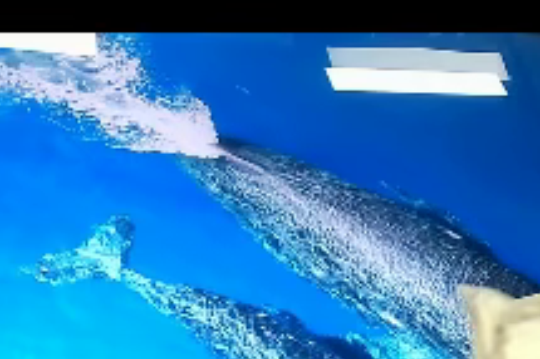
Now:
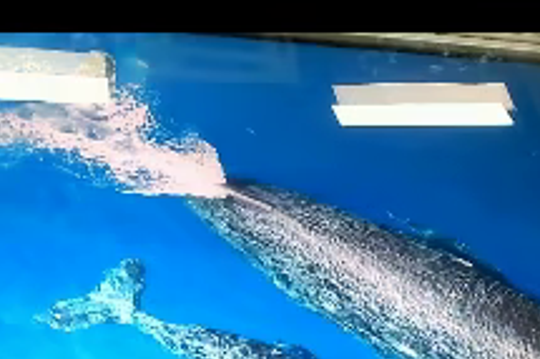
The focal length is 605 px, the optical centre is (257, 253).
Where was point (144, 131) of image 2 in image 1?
[135, 86]
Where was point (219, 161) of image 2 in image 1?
[212, 121]
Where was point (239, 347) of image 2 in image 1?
[227, 309]
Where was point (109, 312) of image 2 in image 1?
[96, 267]
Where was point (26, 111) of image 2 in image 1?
[13, 60]
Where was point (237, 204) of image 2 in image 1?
[229, 165]
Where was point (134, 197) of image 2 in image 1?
[124, 152]
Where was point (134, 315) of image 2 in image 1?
[121, 272]
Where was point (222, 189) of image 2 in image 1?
[214, 149]
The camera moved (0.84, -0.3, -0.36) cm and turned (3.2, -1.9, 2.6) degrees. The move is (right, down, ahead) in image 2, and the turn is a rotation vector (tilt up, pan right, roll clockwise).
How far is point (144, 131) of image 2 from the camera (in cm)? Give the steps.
In image 1: (135, 86)
Lens distortion: small
With the camera's turn undone = (135, 86) rotated by (-3.2, 1.9, -2.6) degrees = (151, 128)
Disparity in x = 151 - 144 = 7 px, too small to triangulate
Depth by eye ≈ 57.6 cm
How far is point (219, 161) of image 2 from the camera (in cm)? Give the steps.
In image 1: (212, 121)
Lens distortion: small
With the camera's turn undone = (212, 121) rotated by (-3.2, 1.9, -2.6) degrees = (227, 158)
Disparity in x = 227 - 219 = 8 px, too small to triangulate
Depth by eye ≈ 57.7 cm
